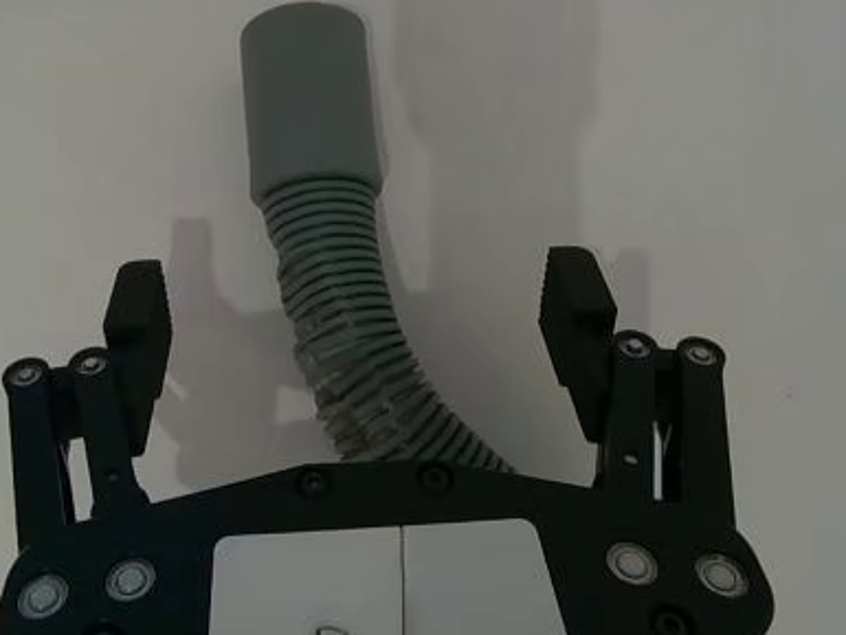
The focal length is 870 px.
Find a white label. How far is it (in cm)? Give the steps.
Location: (398, 622)
Edges: (212, 619), (561, 619)
Size in pixels = 561 - 212 = 349 px
Physical size ≈ 4.0 cm
Distance from the camera = focal length × physical size / size in pixels = 870 × 4.0 / 349 = 10.0 cm
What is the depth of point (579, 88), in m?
0.209
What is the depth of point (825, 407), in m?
0.185
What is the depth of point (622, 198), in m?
0.202
